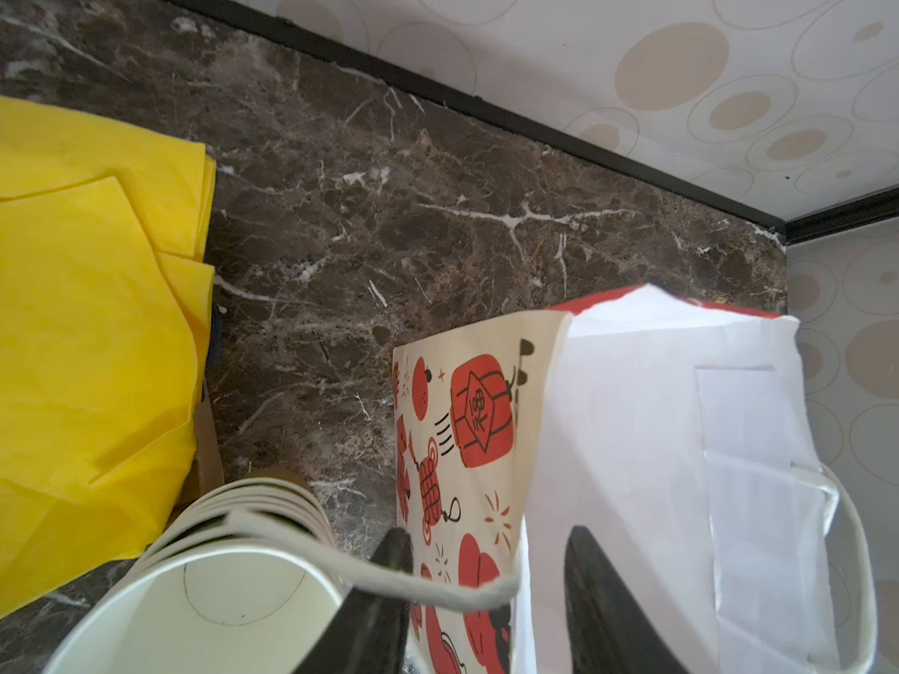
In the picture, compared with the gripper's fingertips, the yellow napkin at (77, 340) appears higher.
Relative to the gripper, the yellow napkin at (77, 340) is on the left.
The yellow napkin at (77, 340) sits 21.8 centimeters from the camera.
